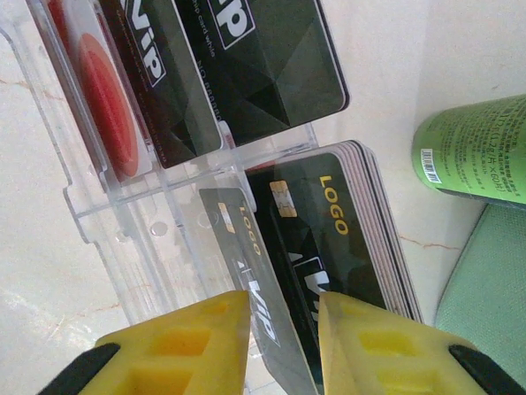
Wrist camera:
lateral and vertical TCP move to the green cylindrical container located at (495, 151): 83mm to the right and 22mm up
TCP approach distance the green cylindrical container located at (495, 151): 59mm
Up or down in image to aim the fingers at the pouch located at (513, 307): Down
the pouch located at (513, 307) L/R of the gripper: Right
TCP advance needed to reach the pouch located at (513, 307): 52mm
